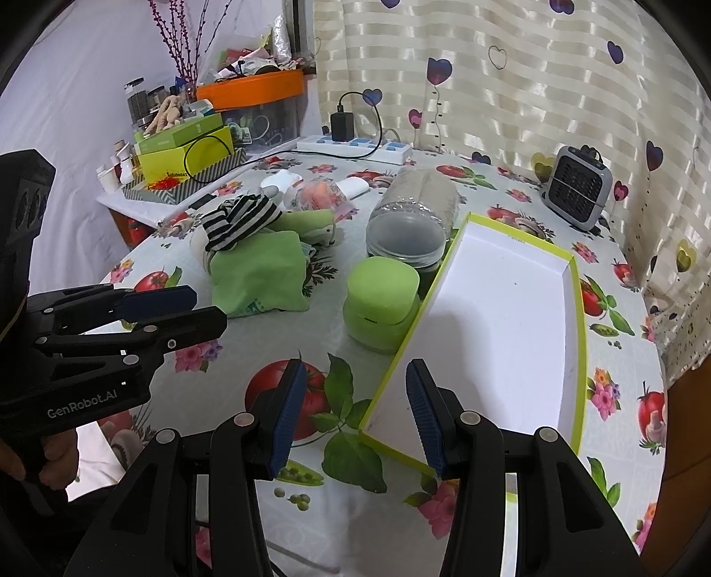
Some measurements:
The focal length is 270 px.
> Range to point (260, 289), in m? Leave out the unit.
0.232
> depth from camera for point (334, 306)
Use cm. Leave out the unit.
25.1
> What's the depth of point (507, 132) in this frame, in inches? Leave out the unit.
16.9
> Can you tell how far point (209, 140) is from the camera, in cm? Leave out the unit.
47.4
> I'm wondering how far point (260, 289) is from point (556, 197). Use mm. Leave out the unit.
499
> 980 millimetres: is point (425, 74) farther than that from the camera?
No
